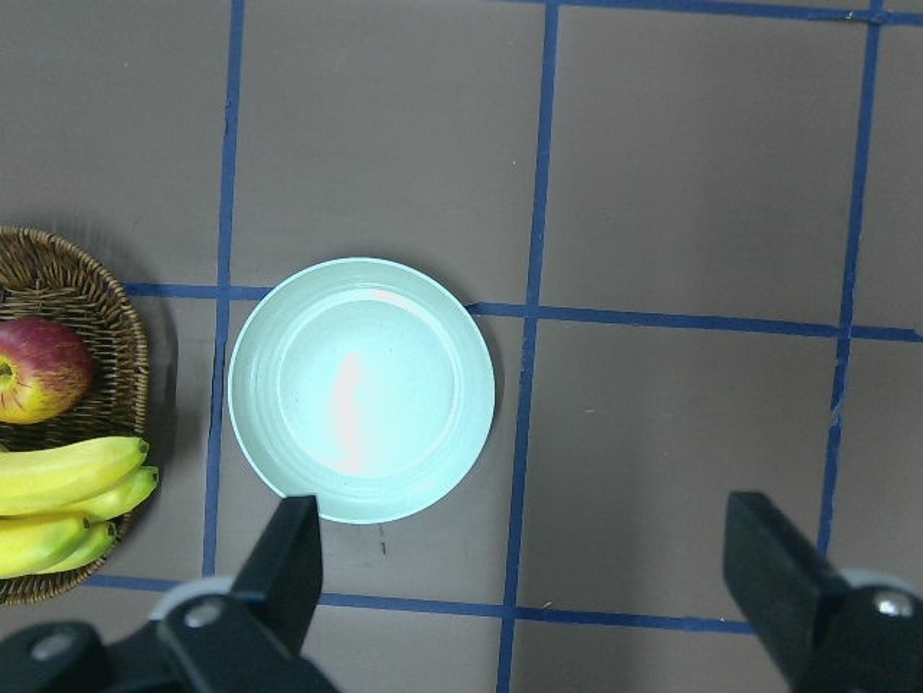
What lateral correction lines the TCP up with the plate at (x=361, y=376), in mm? 106 mm to the left
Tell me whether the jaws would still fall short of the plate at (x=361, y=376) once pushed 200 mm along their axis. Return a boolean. true
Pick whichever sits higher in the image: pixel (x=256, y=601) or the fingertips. the fingertips
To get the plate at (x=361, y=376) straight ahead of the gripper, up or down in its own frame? down
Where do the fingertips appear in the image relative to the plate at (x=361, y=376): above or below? below
